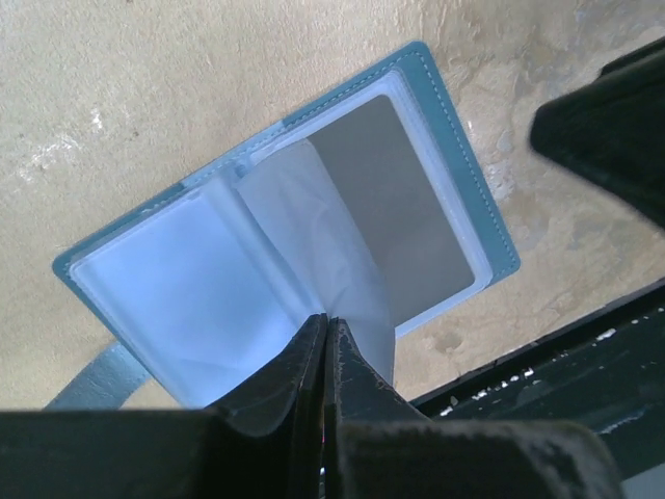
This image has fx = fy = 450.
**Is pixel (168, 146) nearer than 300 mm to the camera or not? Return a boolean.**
true

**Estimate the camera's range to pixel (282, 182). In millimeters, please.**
164 mm, roughly.

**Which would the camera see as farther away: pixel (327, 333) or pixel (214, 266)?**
pixel (214, 266)

